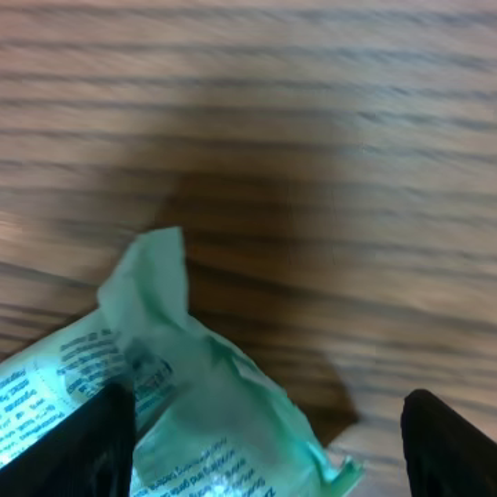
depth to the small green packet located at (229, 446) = 4 in
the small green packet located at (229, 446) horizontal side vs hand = Left
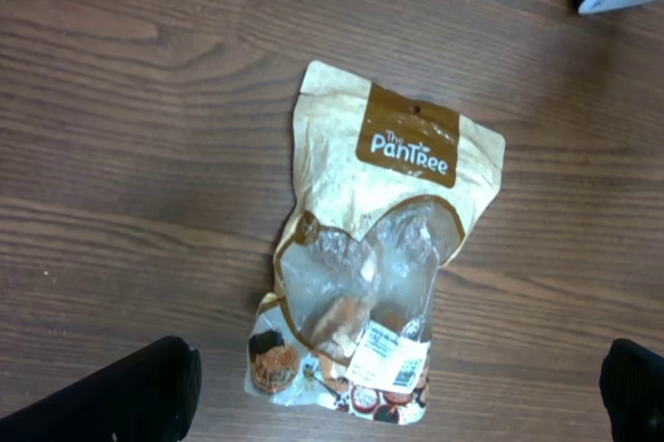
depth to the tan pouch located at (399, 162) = 10 in
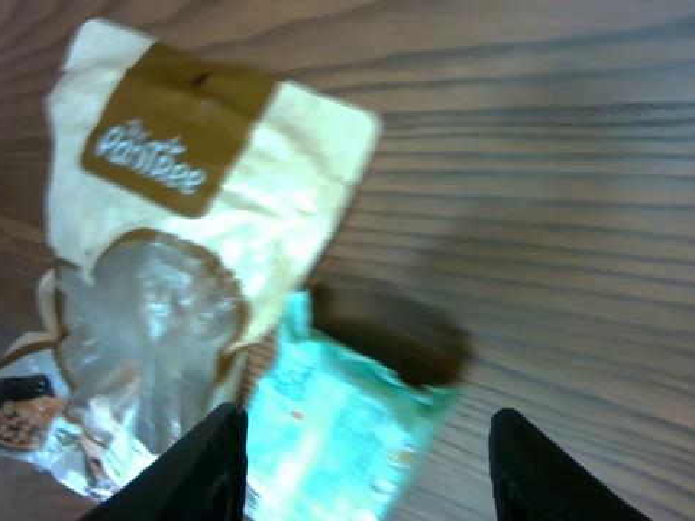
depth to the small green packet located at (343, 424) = 7 in
